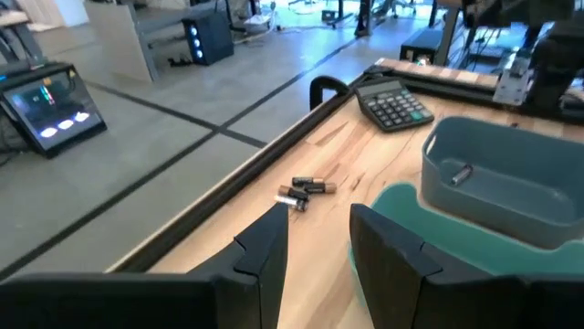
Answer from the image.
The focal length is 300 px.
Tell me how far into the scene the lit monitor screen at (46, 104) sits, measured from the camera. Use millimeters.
1915 mm

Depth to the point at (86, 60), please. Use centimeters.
352.4 cm

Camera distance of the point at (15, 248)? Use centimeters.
143.6 cm

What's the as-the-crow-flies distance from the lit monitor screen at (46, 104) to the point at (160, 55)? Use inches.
66.9 in

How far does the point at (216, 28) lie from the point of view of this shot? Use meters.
3.173 m

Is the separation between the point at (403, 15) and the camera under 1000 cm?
yep

